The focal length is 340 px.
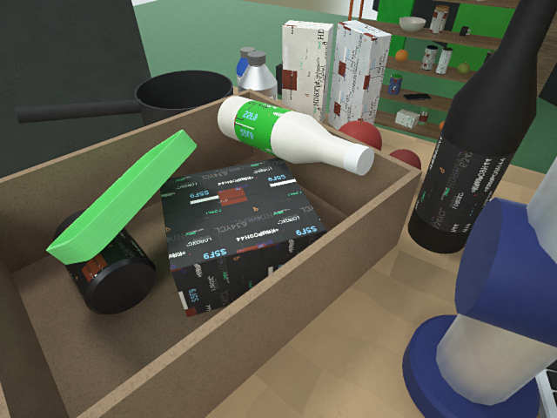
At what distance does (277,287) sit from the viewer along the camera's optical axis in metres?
0.269

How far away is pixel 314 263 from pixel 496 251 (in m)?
0.142

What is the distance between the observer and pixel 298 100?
66.7 cm

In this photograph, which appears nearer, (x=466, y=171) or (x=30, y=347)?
(x=30, y=347)

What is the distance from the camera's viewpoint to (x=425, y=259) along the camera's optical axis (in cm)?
43.3

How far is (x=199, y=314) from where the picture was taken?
0.373 m

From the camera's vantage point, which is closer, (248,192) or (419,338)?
(419,338)

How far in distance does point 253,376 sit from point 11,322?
0.224 metres

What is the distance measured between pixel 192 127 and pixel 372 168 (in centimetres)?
25.9

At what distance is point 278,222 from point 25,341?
0.846ft

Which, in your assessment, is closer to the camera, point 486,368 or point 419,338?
point 486,368

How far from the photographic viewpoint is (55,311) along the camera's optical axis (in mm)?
377

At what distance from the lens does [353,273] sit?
38.7cm

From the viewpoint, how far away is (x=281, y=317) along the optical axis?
30.6cm

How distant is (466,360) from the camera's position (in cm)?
26.0

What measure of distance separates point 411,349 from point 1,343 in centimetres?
33.4

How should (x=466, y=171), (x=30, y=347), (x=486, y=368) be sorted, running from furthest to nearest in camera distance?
(x=466, y=171), (x=30, y=347), (x=486, y=368)

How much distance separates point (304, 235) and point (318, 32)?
0.403m

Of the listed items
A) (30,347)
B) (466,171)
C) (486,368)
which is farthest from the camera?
(466,171)

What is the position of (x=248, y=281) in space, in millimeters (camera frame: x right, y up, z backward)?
(-32, -77, -359)

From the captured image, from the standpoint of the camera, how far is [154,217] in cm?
48.8

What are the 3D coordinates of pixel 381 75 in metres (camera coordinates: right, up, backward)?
(0.171, 0.221, -0.561)

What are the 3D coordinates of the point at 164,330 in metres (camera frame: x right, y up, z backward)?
(-0.121, -0.129, -0.359)
